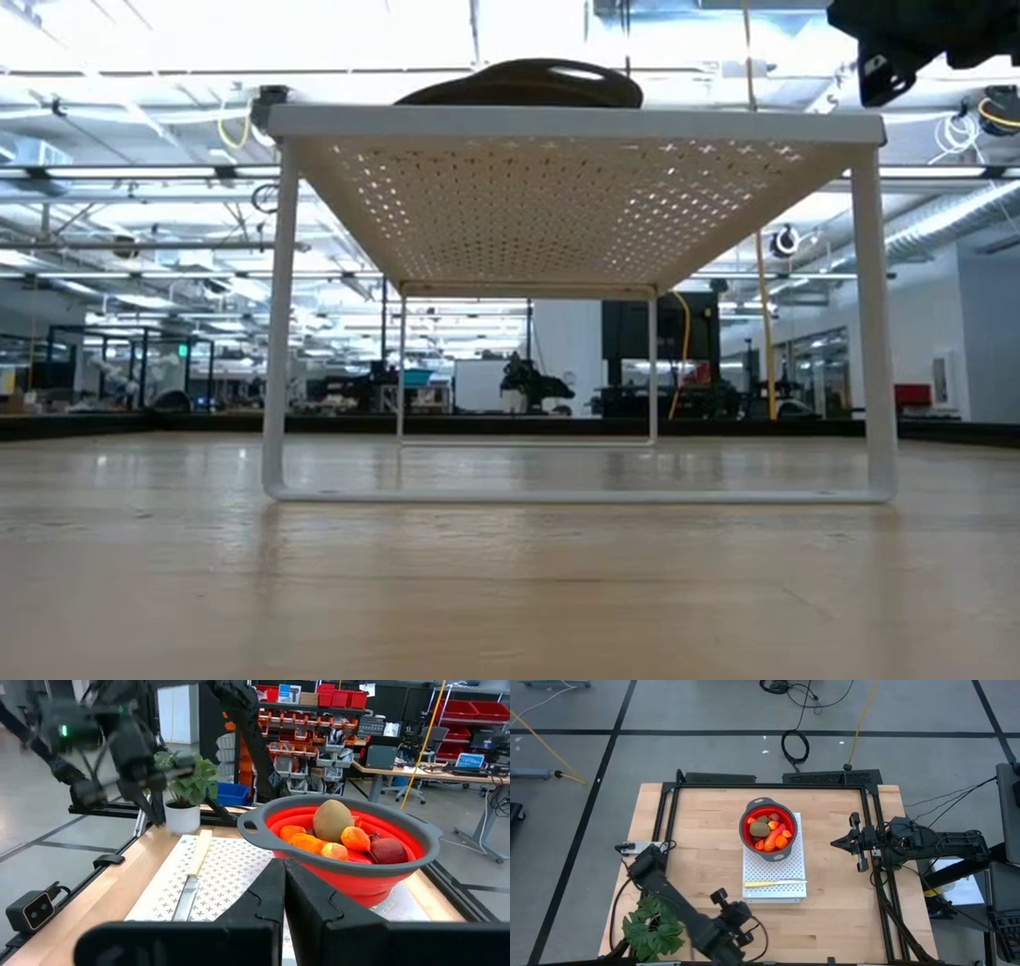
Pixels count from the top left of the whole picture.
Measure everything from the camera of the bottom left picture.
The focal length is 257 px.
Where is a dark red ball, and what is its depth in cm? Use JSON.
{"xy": [388, 848], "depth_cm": 28.1}
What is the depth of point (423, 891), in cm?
54.5
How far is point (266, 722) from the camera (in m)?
2.29
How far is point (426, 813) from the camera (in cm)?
349.9
